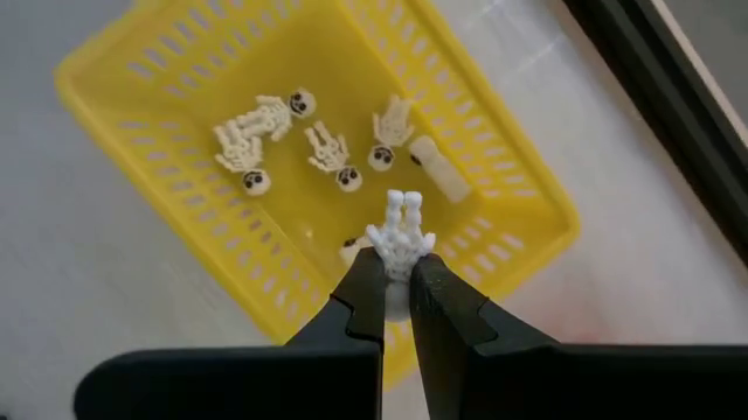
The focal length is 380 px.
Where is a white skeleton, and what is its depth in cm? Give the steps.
Location: (331, 156)
Opposite edges: (305, 131), (361, 179)
Size in the image = sqrt((361 - 305)**2 + (179 - 131)**2) = 74 px
Physical size ~ 3.3 cm
Depth = focal length * physical size / size in the image = 380 * 3.3 / 74 = 16.9 cm
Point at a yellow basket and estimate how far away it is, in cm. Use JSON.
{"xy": [170, 74], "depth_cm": 14.6}
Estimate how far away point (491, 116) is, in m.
0.135
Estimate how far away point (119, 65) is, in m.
0.127
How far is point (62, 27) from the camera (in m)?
0.168
